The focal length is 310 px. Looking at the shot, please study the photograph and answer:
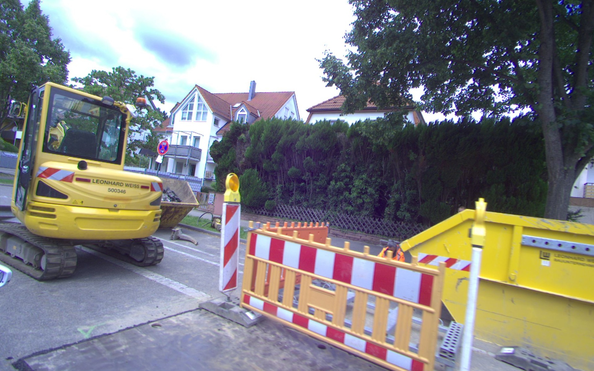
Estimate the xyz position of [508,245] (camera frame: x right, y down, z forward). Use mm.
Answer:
(2751, 652, 3994)

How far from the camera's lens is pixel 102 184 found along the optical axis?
4102mm

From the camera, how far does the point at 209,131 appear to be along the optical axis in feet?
100

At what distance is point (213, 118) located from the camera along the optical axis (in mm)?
30569

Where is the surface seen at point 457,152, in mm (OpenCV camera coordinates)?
(5013, -1245, 9621)

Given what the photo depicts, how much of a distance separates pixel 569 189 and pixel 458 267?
3.77 m

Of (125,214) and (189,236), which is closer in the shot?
(125,214)

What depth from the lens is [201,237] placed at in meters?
8.88

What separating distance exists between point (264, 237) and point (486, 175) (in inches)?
302

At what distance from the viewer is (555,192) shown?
20.1 feet

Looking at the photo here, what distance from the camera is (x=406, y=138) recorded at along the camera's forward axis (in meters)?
10.5

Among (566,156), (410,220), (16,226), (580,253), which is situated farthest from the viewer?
(410,220)

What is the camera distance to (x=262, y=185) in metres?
14.3

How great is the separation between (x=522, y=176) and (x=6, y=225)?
1216cm

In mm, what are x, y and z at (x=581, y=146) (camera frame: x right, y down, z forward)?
(5353, -865, 5775)

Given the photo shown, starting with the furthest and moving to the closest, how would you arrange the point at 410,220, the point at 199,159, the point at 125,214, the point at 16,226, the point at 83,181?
the point at 199,159, the point at 410,220, the point at 16,226, the point at 125,214, the point at 83,181

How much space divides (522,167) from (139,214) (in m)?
9.89

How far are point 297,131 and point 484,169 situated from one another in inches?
274

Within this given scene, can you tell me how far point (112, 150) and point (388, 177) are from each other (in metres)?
9.43

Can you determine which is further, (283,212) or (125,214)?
(283,212)

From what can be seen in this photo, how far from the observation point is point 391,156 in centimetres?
1106

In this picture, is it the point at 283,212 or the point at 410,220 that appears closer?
the point at 410,220

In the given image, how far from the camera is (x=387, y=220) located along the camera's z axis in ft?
37.9
